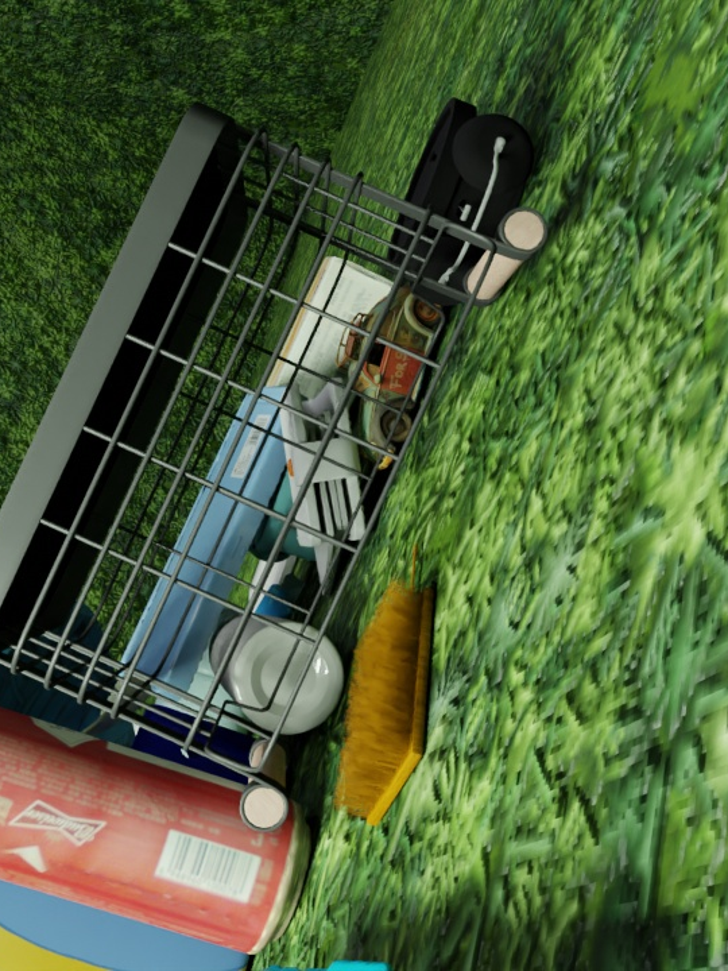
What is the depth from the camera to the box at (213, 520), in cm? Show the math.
Opposite edges: (285, 389), (152, 677)
Actual span across the view ≈ 20.3 cm
Apparent span = √((285 - 152)² + (677 - 389)²) = 317 px
Focal length ≈ 1240 px
Depth = focal length · actual span / apparent span = 1240 · 20.3 / 317 = 79.4 cm
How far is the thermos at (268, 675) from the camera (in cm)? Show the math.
Opposite edges: (210, 665), (343, 665)
Actual span across the view ≈ 7.4 cm
Apparent span = 343 - 210 = 133 px
Depth = focal length · actual span / apparent span = 1240 · 7.4 / 133 = 69.0 cm
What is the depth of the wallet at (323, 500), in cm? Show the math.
Opposite edges: (297, 392), (324, 594)
Actual span across the view ≈ 11.3 cm
Apparent span = √((324 - 297)² + (594 - 392)²) = 204 px
Depth = focal length · actual span / apparent span = 1240 · 11.3 / 204 = 68.7 cm
